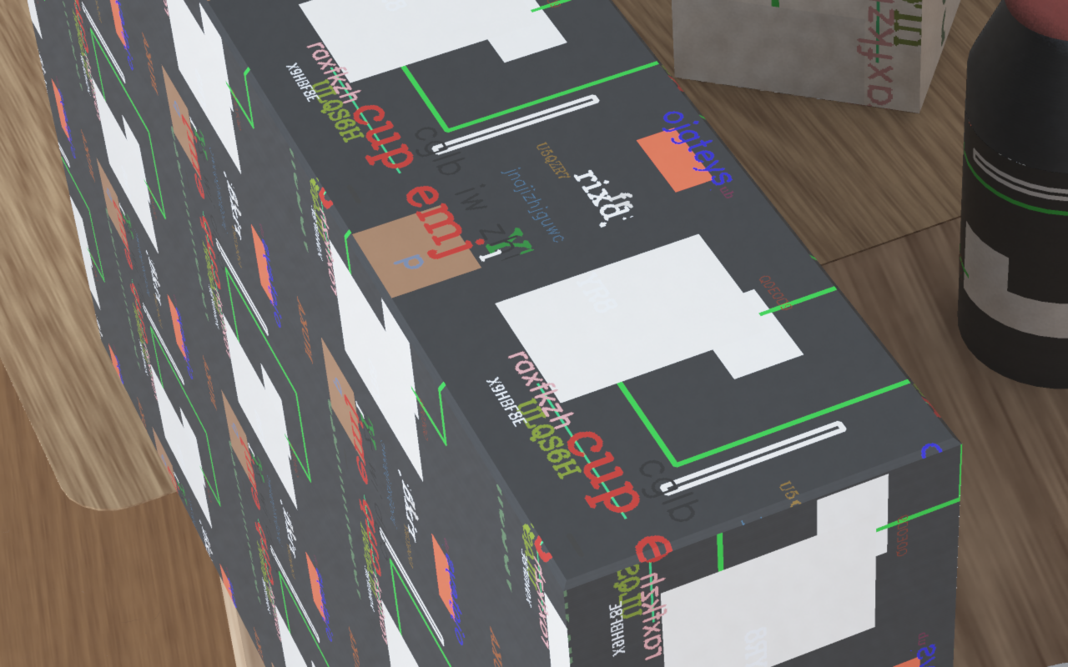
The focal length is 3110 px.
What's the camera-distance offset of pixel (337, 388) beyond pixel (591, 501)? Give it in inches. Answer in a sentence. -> Pixel (337, 388) sits 3.1 inches further back.
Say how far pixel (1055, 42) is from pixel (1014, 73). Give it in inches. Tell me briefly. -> 0.4 inches or so.
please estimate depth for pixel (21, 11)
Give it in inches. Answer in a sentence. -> I'd say 31.1 inches.
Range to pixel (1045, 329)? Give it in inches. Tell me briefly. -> About 25.8 inches from the camera.
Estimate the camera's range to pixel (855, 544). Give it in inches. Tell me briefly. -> Around 15.3 inches.
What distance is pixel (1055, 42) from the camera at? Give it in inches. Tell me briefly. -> 24.2 inches from the camera.
